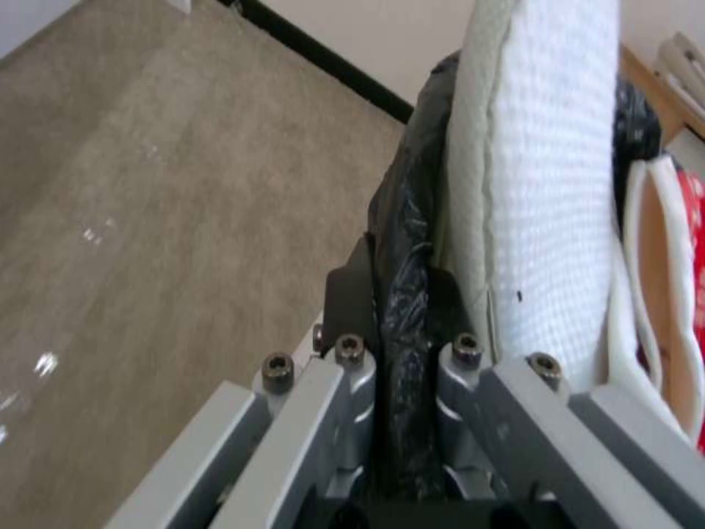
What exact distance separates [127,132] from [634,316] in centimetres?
69.1

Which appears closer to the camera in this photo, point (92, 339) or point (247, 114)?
point (92, 339)

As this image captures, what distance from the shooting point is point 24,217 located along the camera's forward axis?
1.488 ft

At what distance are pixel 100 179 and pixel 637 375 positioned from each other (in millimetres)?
637

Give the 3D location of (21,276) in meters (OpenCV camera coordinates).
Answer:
(-0.394, 0.013, 0.421)

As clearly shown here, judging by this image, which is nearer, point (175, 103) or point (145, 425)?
point (145, 425)

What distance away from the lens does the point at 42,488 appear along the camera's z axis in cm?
34.3

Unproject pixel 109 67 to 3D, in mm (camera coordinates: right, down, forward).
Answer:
(-444, -266, 645)

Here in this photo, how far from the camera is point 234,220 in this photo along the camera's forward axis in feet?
2.011

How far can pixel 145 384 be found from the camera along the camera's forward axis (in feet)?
1.403

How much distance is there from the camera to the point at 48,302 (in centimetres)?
42.1

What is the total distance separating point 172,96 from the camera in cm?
68.6

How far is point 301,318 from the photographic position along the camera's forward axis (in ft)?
1.906

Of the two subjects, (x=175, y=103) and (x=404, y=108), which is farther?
(x=404, y=108)

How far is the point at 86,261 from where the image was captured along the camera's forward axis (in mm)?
463

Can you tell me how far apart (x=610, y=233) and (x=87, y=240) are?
0.571 m
